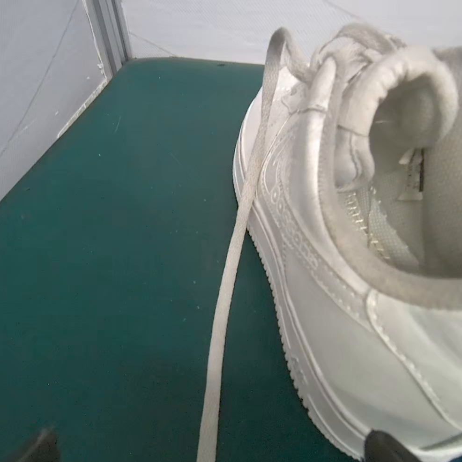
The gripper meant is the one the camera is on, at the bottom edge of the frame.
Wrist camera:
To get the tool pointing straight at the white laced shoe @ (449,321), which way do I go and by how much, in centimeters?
Just 6.2 centimetres to the right and 4.0 centimetres up.

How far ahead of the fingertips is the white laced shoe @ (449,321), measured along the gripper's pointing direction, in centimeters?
0.6 centimetres along the approach axis.

